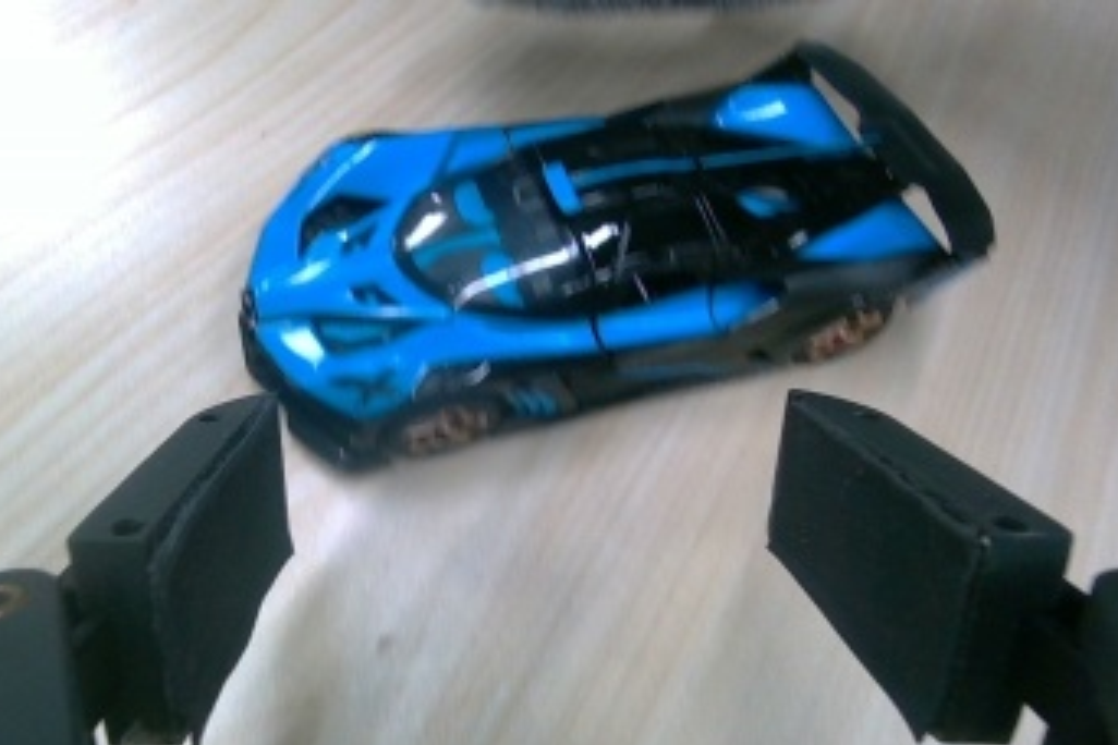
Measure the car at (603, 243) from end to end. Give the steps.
Physical span: about 15.0 cm
Edges: (242, 331), (954, 159)
Span in pixels = sqrt((954 - 242)^2 + (331 - 159)^2) = 732 px
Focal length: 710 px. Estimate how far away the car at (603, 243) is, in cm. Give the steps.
Depth = focal length * physical span / span in pixels = 710 * 15.0 / 732 = 14.5 cm
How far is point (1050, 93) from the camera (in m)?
0.222
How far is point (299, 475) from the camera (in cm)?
13.7
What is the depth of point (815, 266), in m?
0.136
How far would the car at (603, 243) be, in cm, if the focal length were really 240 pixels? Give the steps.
Depth = focal length * physical span / span in pixels = 240 * 15.0 / 732 = 4.9 cm
